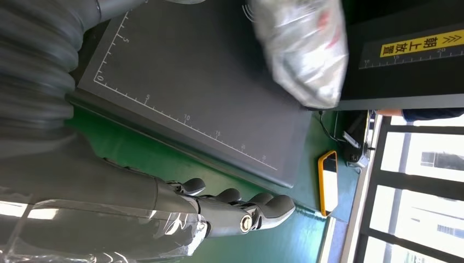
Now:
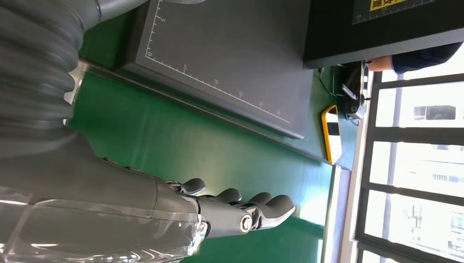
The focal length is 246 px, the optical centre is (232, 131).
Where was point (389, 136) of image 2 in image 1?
[394, 182]
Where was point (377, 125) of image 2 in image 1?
[382, 168]
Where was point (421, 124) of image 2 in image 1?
[428, 172]
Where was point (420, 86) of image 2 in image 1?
[430, 134]
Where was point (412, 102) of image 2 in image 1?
[421, 150]
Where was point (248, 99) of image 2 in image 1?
[227, 141]
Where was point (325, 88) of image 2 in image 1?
[326, 131]
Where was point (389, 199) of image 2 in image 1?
[389, 249]
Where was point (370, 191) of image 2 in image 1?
[369, 238]
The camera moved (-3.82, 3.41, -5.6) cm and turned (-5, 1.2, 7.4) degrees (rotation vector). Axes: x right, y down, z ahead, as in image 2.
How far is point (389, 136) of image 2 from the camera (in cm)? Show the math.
Same point in image 1: (394, 182)
Lens distortion: small
Without the rotation = (394, 182) rotated by (5, -1.2, -7.4) degrees = (389, 139)
Shift in y = 139 − 136 = 3 px, too small to triangulate
Depth by eye ≈ 315.0 cm
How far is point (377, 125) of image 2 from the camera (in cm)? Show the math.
Same point in image 1: (382, 168)
Lens distortion: small
Without the rotation = (382, 168) rotated by (5, -1.2, -7.4) degrees = (376, 127)
Shift in y = 127 − 125 = 2 px, too small to triangulate
Depth by eye ≈ 330.9 cm
